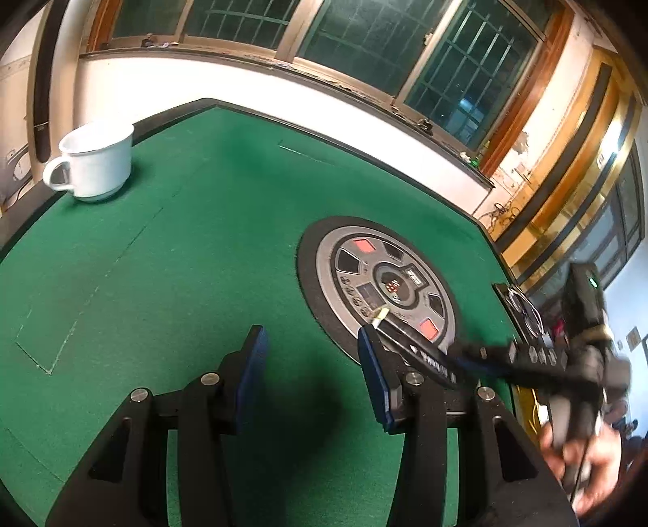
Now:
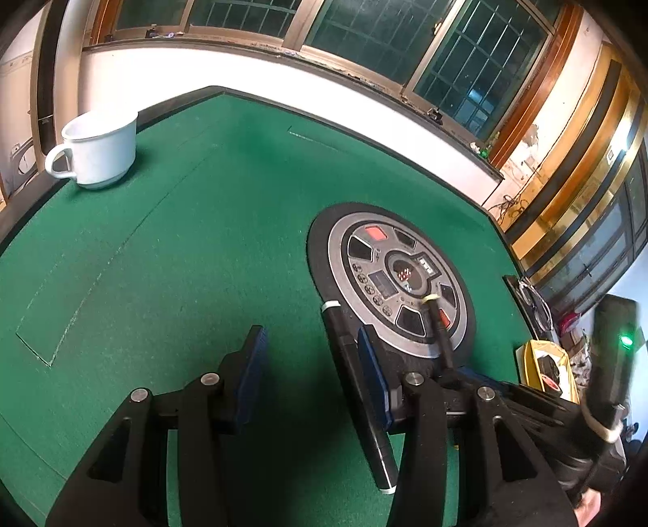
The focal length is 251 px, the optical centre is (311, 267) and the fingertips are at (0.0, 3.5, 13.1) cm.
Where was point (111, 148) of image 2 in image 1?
[108, 162]
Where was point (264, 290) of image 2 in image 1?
[254, 300]
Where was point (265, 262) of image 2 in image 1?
[255, 274]
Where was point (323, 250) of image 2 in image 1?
[312, 263]
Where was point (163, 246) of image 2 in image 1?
[157, 257]
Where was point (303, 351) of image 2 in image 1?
[294, 358]
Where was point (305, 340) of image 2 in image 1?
[295, 348]
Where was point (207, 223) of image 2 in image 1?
[199, 236]
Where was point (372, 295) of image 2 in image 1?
[360, 307]
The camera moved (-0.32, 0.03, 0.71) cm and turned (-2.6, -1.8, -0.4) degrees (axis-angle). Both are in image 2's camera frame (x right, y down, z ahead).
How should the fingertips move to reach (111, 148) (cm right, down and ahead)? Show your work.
Match in image 1: (108, 162)
Lens distortion: too large to triangulate
Depth ≈ 14.9 cm
Right of the camera ≈ -17.7 cm
Down from the camera ≈ -10.5 cm
From the fingertips = (right, down, depth) - fingertips = (-17.7, -10.5, 14.9) - (0.0, 3.5, 13.1) = (-17.7, -14.0, 1.8) cm
Is that point where the fingertips would close? no
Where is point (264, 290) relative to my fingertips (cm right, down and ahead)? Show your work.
Match in image 1: (254, 300)
Lens distortion: small
With the camera's turn undone = (254, 300) rotated by (2.6, 1.8, 0.4) degrees = (262, 288)
Disparity in x = 262 - 264 = -2 px, too small to triangulate
Depth ≈ 17.7 cm
Right of the camera = (x - centre x) * depth / focal length = (264 - 311) * 17.7 / 251 = -3.3 cm
Down from the camera = (y - centre y) * depth / focal length = (290 - 267) * 17.7 / 251 = 1.6 cm
From the fingertips = (right, down, depth) - fingertips = (-3.3, 1.6, 17.7) - (0.0, 3.5, 13.1) = (-3.3, -1.9, 4.6) cm
Is that point where the fingertips would close? no
